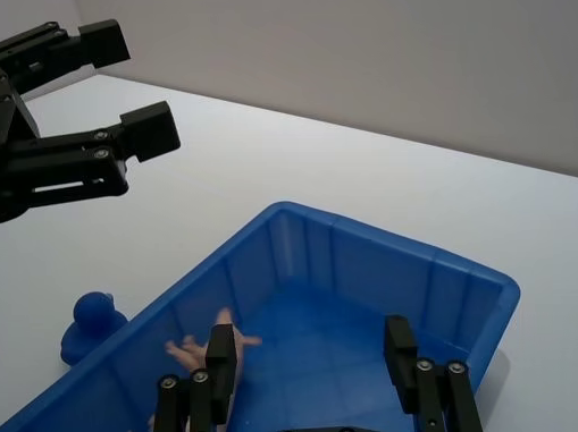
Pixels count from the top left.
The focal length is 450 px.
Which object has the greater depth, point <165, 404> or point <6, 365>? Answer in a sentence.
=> Point <6, 365> sits farther back.
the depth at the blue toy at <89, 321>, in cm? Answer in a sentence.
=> The depth is 30.8 cm.
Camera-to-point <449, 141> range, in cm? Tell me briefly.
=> 51.6 cm or so.
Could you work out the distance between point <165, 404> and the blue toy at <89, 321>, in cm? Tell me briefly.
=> Roughly 19.6 cm in a straight line.
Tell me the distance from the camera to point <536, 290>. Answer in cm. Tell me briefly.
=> Depth: 33.6 cm.
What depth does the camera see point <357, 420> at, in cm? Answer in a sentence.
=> Its depth is about 26.7 cm.
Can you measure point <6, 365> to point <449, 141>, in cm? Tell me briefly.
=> Straight line: 48.3 cm.
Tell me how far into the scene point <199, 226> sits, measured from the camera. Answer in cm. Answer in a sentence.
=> The camera is 44.9 cm from point <199, 226>.
